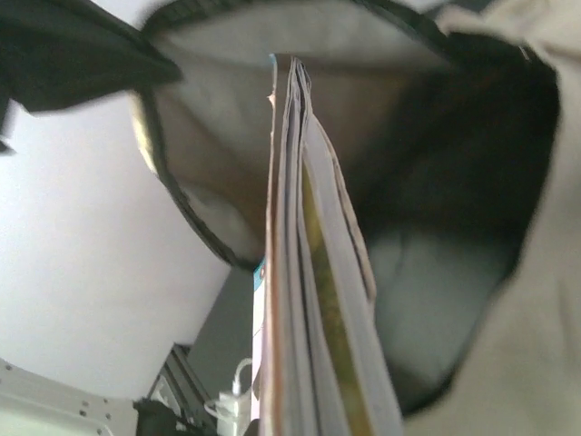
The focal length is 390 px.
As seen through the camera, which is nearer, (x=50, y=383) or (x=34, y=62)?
(x=34, y=62)

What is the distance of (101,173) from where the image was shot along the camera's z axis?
655 mm

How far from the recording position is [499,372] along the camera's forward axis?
299 millimetres

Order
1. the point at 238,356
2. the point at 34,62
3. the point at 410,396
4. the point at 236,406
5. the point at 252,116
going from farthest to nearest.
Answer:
1. the point at 238,356
2. the point at 236,406
3. the point at 410,396
4. the point at 252,116
5. the point at 34,62

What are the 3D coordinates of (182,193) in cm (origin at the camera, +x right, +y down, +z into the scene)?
(-7.7, -1.8, 27.6)

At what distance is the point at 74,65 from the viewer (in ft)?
0.635

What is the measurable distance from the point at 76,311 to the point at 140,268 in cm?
13.1

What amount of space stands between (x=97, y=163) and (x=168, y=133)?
47.3 cm

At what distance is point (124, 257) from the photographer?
70.4cm

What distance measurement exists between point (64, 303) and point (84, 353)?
10.8 cm

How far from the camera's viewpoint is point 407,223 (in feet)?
1.313

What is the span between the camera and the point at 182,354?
0.751m

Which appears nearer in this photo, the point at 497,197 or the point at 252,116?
the point at 252,116

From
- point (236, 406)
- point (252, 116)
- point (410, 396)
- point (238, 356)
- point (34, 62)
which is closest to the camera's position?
point (34, 62)

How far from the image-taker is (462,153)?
371 millimetres

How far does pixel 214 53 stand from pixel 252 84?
3.1 centimetres

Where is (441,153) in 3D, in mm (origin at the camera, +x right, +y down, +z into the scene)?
(141, -61, 375)

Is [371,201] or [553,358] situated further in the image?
[371,201]

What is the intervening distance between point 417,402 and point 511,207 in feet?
0.608

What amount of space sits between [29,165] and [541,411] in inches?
27.72

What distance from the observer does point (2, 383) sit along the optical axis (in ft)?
1.146

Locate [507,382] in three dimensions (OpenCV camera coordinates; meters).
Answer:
(0.159, 0.121, 0.294)

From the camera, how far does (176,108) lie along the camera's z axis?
0.241 m
